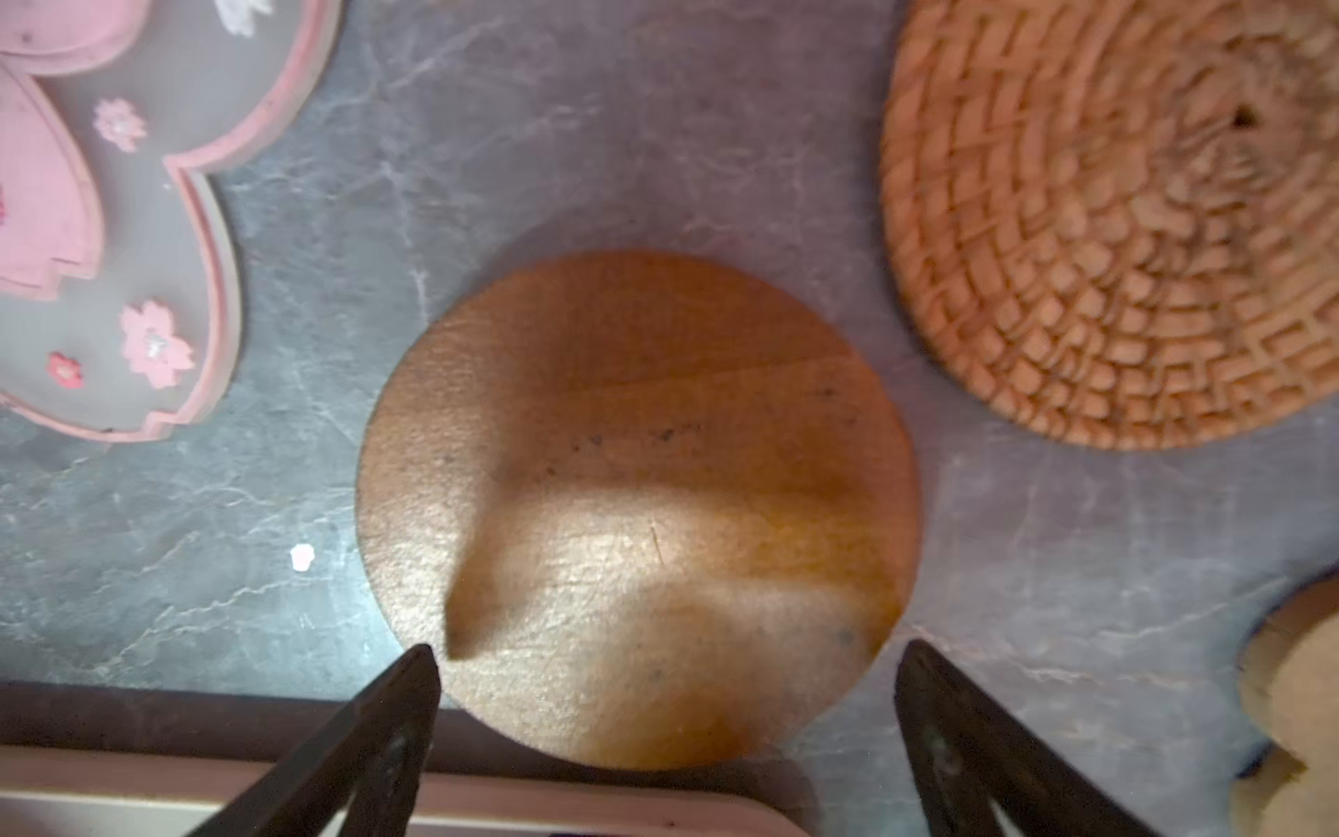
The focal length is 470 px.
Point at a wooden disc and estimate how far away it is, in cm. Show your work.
Location: (639, 495)
Opposite edges: (357, 510), (918, 510)
Size in the image = 918 - 357 = 561 px
True size ≈ 10.7 cm
Distance from the camera = focal length × true size / size in the image = 470 × 10.7 / 561 = 9.0 cm
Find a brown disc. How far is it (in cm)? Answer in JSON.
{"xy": [1113, 141], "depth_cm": 7.4}
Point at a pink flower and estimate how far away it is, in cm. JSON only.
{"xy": [155, 353], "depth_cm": 9.1}
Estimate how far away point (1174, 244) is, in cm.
7.9
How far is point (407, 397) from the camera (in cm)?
8.4
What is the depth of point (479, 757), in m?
0.13
